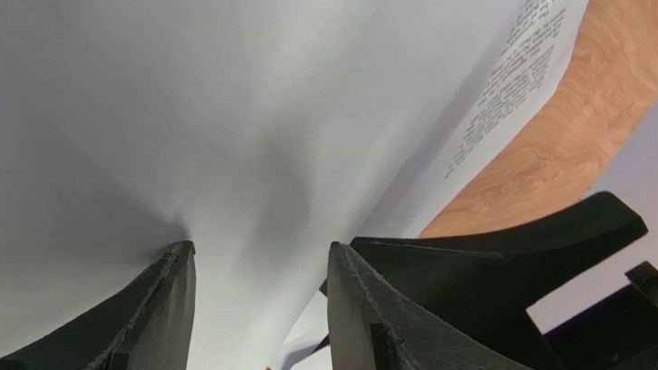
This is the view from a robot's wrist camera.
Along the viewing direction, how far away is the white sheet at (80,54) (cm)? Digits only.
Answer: 9.1
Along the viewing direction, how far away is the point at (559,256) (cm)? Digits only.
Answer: 21.2
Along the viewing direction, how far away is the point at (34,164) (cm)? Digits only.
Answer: 9.6
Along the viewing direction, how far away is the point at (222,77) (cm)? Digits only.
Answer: 12.0
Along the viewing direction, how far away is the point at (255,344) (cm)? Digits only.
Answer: 22.4
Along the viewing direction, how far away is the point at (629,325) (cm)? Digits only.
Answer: 21.5
